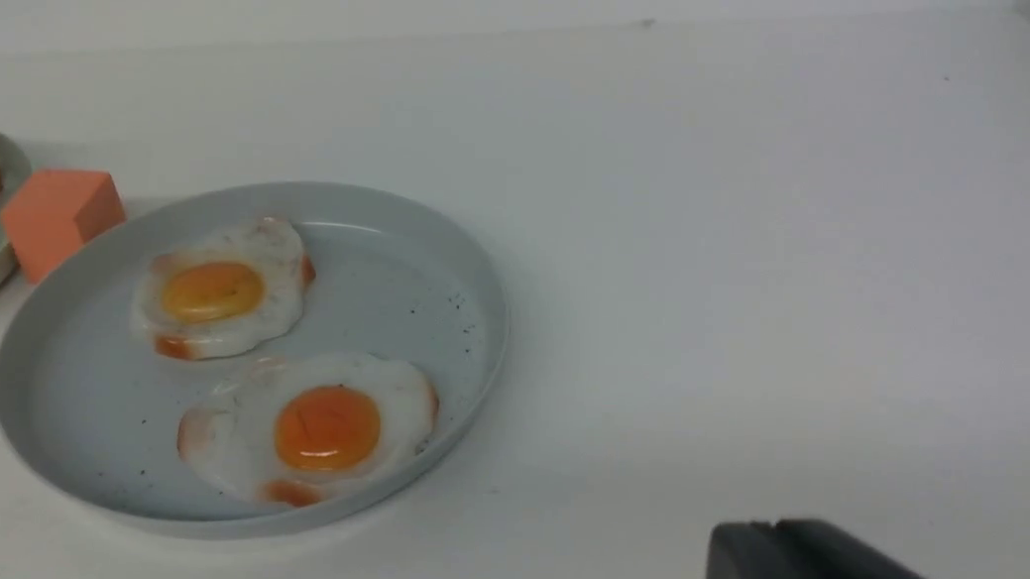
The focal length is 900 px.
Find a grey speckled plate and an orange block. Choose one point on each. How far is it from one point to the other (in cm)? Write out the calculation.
Grey speckled plate: pixel (59, 397), depth ≈ 33.3 cm
Orange block: pixel (59, 221), depth ≈ 36.6 cm
Offset in the image plane ≈ 7.1 cm
Depth offset = 36.6 − 33.3 = 3.3 cm
Total distance = √(offset in the image plane² + depth offset²) = √(7.1² + 3.3²) = 7.8 cm
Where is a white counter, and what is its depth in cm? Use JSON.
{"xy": [752, 248], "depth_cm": 38.3}
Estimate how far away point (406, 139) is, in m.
0.47
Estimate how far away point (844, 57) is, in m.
0.50
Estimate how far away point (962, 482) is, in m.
0.29
